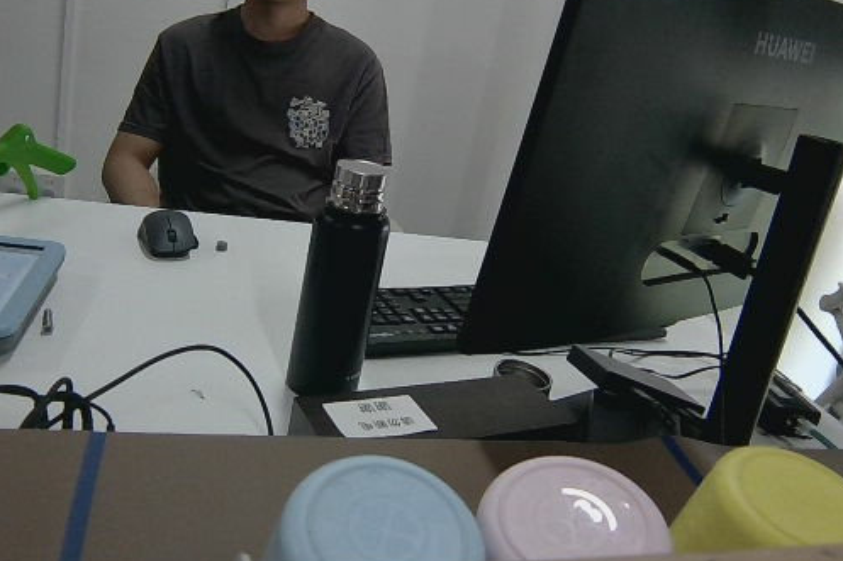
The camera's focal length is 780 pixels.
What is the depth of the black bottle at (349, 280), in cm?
71.4
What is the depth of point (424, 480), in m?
0.230
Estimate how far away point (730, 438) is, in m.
0.692
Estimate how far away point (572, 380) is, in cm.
87.5
